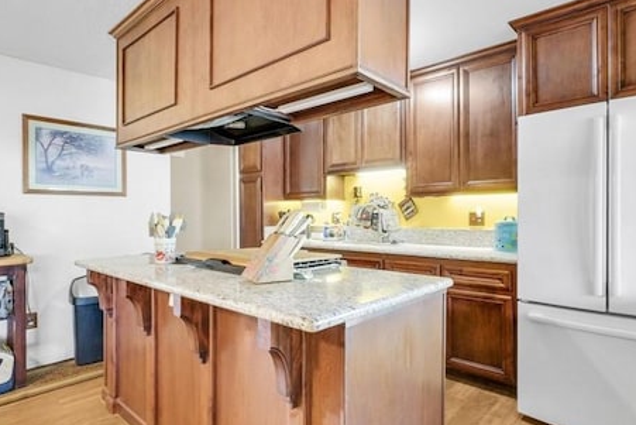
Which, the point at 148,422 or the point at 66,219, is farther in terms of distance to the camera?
the point at 66,219

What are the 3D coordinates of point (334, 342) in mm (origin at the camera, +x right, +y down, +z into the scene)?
(50, 395, 1201)

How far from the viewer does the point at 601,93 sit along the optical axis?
2061 mm

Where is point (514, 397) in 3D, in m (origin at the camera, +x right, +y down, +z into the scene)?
(1.30, 1.22, 2.63)

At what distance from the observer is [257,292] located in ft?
4.28

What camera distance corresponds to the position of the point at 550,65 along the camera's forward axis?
2240mm

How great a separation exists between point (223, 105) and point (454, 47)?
2168 millimetres

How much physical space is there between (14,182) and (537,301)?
3760 mm

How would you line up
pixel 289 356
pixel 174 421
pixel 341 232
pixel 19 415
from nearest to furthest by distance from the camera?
1. pixel 289 356
2. pixel 174 421
3. pixel 19 415
4. pixel 341 232

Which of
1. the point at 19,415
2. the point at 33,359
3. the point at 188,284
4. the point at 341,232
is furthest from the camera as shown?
the point at 341,232

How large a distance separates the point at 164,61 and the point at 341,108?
35.7 inches

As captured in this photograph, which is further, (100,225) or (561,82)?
(100,225)

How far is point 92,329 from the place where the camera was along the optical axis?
3.16 m

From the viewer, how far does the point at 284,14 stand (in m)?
1.27

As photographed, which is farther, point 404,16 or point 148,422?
point 148,422

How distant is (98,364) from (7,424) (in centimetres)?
91

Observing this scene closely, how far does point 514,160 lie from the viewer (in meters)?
2.86

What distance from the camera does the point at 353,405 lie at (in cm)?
120

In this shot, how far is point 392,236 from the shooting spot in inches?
140

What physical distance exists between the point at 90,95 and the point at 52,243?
4.33 ft

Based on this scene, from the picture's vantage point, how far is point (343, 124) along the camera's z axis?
3880 millimetres

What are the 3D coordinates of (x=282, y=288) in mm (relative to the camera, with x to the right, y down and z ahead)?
(-125, 266, 1376)

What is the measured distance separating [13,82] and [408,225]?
349cm
